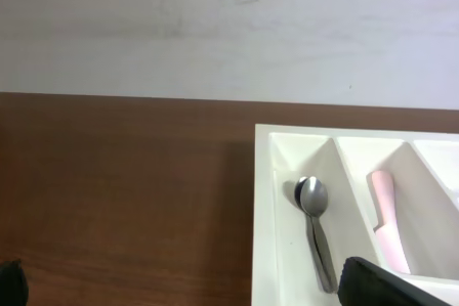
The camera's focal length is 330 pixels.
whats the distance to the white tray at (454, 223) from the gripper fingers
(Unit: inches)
It's 12.3 in.
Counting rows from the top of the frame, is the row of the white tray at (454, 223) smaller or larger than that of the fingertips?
The row number is smaller for the white tray at (454, 223).
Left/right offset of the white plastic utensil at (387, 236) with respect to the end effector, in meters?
Estimate: 0.193 m to the right.
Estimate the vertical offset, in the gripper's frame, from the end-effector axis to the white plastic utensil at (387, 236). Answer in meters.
The gripper should go 0.133 m down.
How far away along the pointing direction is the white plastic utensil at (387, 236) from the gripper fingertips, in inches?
7.1 in or so.
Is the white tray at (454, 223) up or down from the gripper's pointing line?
It's down in the gripper's frame.
